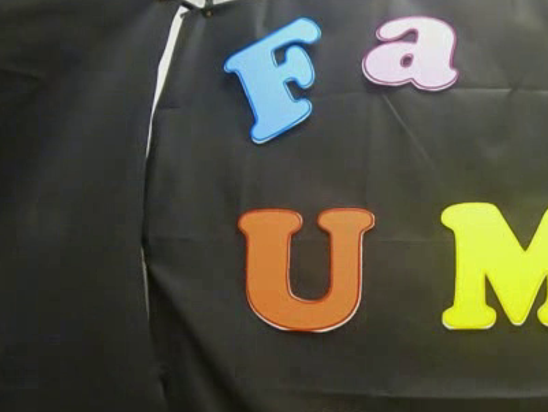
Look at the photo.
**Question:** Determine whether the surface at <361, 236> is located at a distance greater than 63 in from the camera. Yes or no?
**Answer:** No.

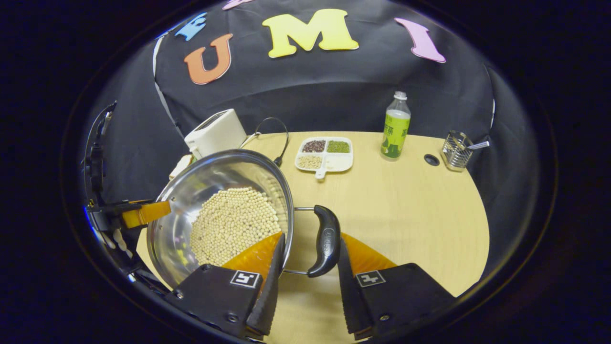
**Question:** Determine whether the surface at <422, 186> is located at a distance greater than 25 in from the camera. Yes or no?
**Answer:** No.

